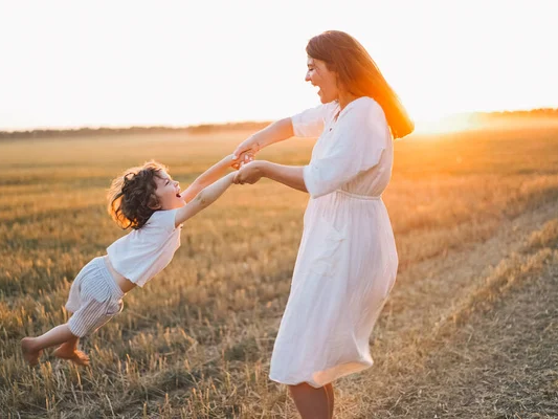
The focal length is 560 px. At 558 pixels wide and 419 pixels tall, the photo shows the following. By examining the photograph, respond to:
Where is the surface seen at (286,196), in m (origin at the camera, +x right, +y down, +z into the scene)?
(0.24, -0.42, 18.17)

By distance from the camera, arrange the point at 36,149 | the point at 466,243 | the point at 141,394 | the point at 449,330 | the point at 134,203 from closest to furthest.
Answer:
the point at 134,203, the point at 141,394, the point at 449,330, the point at 466,243, the point at 36,149

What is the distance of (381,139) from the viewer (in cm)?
279

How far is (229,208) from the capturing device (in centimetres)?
1531

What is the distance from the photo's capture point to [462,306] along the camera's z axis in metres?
5.86

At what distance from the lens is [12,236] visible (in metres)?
10.3

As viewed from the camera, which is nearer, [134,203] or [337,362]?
[337,362]

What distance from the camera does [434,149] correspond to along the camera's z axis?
41.4 metres

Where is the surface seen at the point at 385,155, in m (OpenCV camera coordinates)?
(0.54, -0.27, 2.87)

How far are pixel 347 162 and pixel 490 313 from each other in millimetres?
3662

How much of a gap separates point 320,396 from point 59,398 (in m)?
2.46

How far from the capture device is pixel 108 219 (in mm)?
12873

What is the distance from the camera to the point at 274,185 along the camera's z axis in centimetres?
2264

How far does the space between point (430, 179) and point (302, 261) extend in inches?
735

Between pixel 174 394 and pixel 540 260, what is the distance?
482 cm

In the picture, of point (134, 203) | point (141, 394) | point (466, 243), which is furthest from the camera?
point (466, 243)

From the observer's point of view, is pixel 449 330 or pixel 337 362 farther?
pixel 449 330

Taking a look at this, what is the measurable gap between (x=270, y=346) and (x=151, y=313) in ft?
5.34

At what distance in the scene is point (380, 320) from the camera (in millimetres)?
6302

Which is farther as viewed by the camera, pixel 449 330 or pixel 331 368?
pixel 449 330

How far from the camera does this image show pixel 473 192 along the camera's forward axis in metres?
15.5

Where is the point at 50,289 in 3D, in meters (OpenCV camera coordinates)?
(-2.83, 0.99, 6.96)

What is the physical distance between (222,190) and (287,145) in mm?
71394
